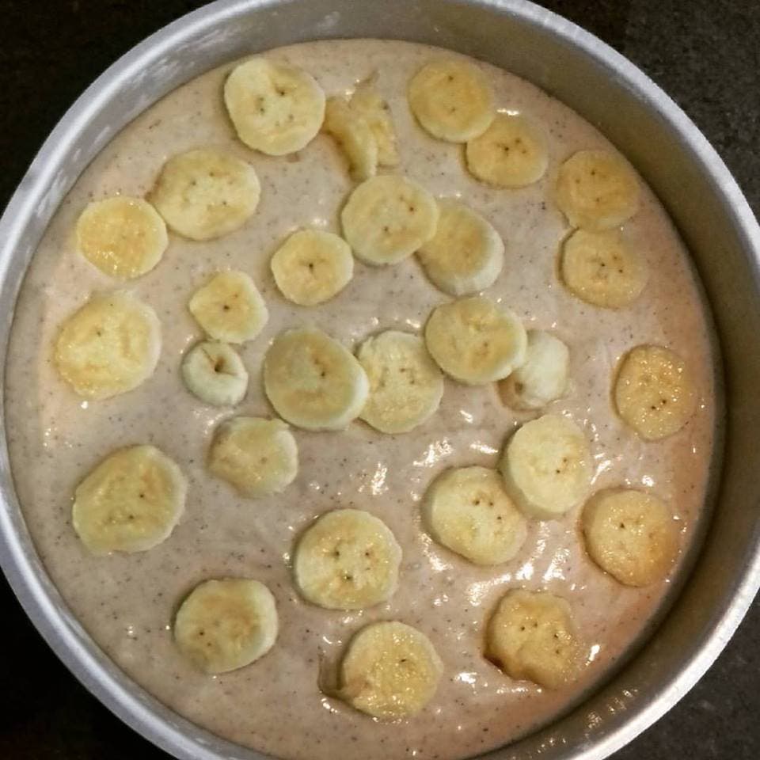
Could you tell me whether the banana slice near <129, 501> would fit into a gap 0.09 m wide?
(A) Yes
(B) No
A
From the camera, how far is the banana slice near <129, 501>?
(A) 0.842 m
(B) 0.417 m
B
